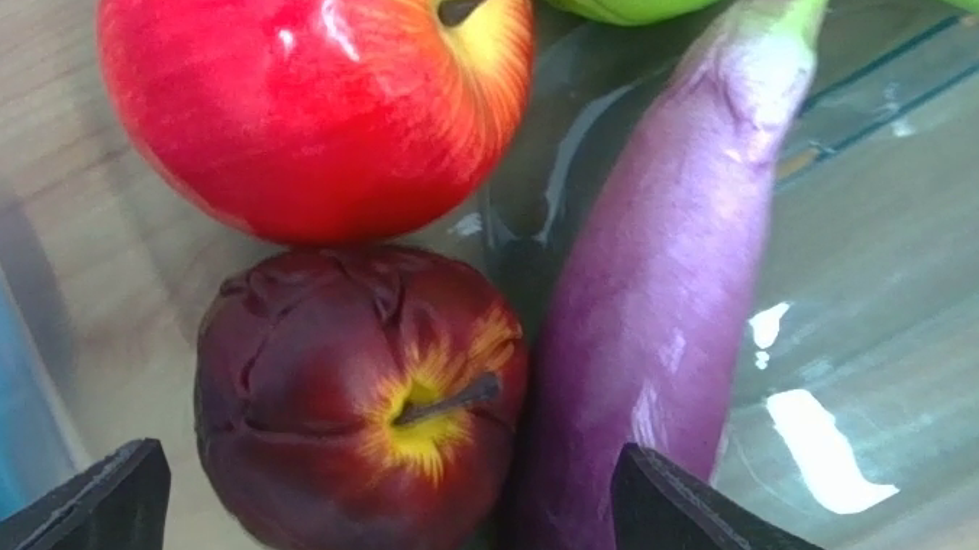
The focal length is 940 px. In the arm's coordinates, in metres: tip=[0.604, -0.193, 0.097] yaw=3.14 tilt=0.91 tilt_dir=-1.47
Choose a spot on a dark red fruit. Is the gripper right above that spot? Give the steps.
Dark red fruit: at (359, 408)
Going straight down, the gripper lands at: (395, 468)
Offset right in the picture ≈ -0.005 m
Offset up in the picture ≈ 0.010 m
Picture right, in the arm's axes = (cos(yaw), sin(yaw)) = (cos(3.14), sin(3.14)) = (-1.000, 0.002)
Picture up, in the arm's axes = (-sin(yaw), cos(yaw)) = (-0.002, -1.000)
Move = offset right × picture right + offset up × picture up = -0.005 × (-1.000, 0.002) + 0.010 × (-0.002, -1.000) = (0.005, -0.010) m
New position = tip + move = (0.604, -0.193) + (0.005, -0.010) = (0.609, -0.203) m
Distance to move = √(0.005² + (-0.010)²) = 0.011 m
Lined up (within 0.02 m)? 0.011 < 0.02, so yes
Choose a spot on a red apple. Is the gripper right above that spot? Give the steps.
Red apple: at (316, 29)
Going straight down, the gripper lands at: (395, 468)
Offset right in the picture ≈ -0.012 m
Offset up in the picture ≈ 0.070 m
Picture right, in the arm's axes = (cos(yaw), sin(yaw)) = (cos(3.14), sin(3.14)) = (-1.000, 0.002)
Picture up, in the arm's axes = (-sin(yaw), cos(yaw)) = (-0.002, -1.000)
Move = offset right × picture right + offset up × picture up = -0.012 × (-1.000, 0.002) + 0.070 × (-0.002, -1.000) = (0.012, -0.070) m
New position = tip + move = (0.604, -0.193) + (0.012, -0.070) = (0.616, -0.263) m
Distance to move = √(0.012² + (-0.070)²) = 0.071 m
Lined up (within 0.02 m)? 0.071 ≥ 0.02, so no
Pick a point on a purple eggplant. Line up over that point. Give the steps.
Purple eggplant: at (642, 365)
Going straight down, the gripper lands at: (395, 468)
Offset right in the picture ≈ 0.042 m
Offset up in the picture ≈ 0.017 m
Picture right, in the arm's axes = (cos(yaw), sin(yaw)) = (cos(3.14), sin(3.14)) = (-1.000, 0.002)
Picture up, in the arm's axes = (-sin(yaw), cos(yaw)) = (-0.002, -1.000)
Move = offset right × picture right + offset up × picture up = 0.042 × (-1.000, 0.002) + 0.017 × (-0.002, -1.000) = (-0.042, -0.017) m
New position = tip + move = (0.604, -0.193) + (-0.042, -0.017) = (0.562, -0.210) m
Distance to move = √((-0.042)² + (-0.017)²) = 0.045 m
Lined up before the move (within 0.02 m)? 0.045 ≥ 0.02, so no
